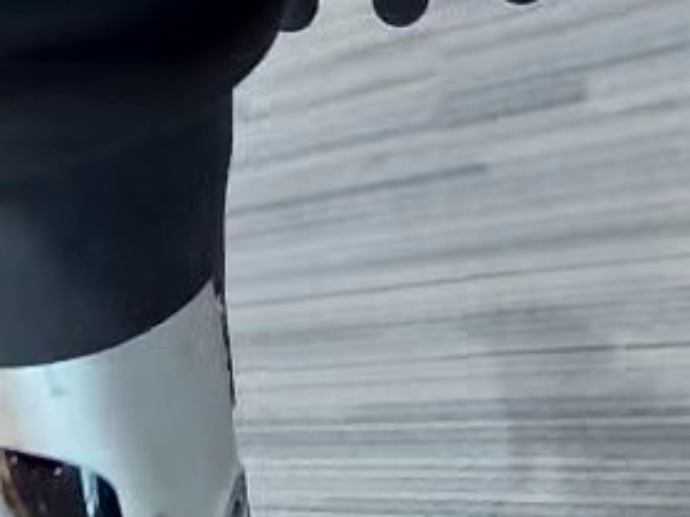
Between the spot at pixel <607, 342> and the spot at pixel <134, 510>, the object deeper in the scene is the spot at pixel <607, 342>.
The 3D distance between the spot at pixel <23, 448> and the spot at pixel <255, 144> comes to 68.2 cm.
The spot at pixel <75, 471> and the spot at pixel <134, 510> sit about 0.8 cm from each other.
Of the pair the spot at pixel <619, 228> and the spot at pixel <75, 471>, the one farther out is the spot at pixel <619, 228>.
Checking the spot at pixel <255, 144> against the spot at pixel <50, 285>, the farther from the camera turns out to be the spot at pixel <255, 144>.
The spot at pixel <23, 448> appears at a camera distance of 6.8 cm.
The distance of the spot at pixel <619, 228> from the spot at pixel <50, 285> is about 56.4 cm.
